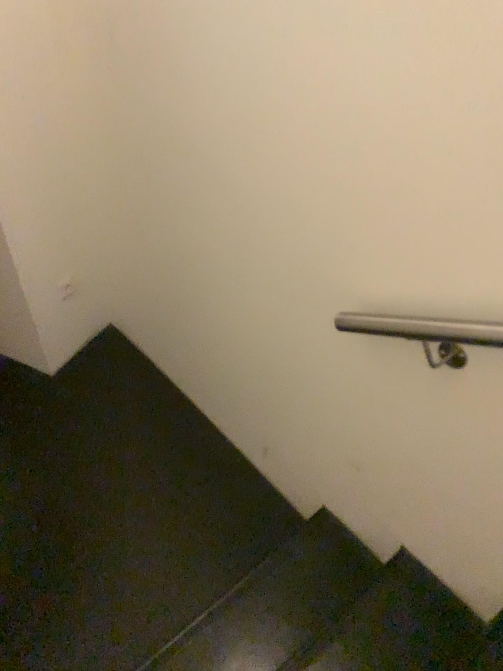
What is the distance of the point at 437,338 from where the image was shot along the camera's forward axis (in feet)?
3.18

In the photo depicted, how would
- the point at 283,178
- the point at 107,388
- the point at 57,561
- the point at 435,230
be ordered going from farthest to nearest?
the point at 107,388
the point at 57,561
the point at 283,178
the point at 435,230

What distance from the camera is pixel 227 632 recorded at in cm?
149

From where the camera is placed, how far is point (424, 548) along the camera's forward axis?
4.70ft

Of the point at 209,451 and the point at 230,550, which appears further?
the point at 209,451

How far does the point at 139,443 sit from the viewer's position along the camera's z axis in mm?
2143

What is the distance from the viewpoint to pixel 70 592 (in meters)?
1.73

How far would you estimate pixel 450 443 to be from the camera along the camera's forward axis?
118cm

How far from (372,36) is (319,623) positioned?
1.39m

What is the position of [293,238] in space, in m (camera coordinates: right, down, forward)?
(0.10, -0.21, 1.28)

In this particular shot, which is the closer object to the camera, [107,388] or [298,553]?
[298,553]

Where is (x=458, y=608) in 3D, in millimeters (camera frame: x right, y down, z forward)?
(526, 707, 1396)

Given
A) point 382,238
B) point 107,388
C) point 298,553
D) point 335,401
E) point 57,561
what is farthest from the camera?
point 107,388

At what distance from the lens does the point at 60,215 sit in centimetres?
206

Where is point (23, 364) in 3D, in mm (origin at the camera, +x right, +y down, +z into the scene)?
(-982, 155, 2389)

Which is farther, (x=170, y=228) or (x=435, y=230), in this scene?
(x=170, y=228)

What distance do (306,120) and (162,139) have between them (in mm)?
584

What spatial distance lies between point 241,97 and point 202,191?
34cm

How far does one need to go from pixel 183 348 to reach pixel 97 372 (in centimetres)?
54

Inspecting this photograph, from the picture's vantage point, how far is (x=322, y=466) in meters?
1.67

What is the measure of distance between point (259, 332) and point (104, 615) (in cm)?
99

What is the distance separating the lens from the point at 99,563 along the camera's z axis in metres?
1.80

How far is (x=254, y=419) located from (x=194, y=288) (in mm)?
486
